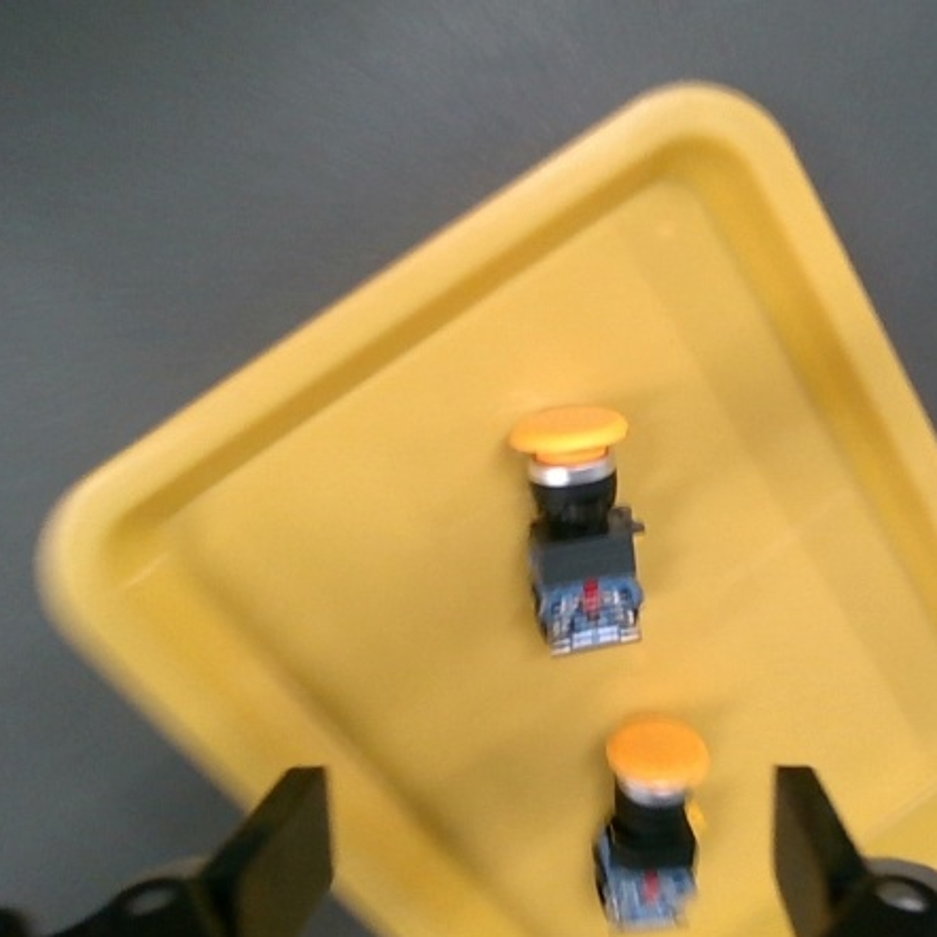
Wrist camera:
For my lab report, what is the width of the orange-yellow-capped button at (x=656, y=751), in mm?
About 40 mm

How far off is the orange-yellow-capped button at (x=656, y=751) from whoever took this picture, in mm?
About 316 mm

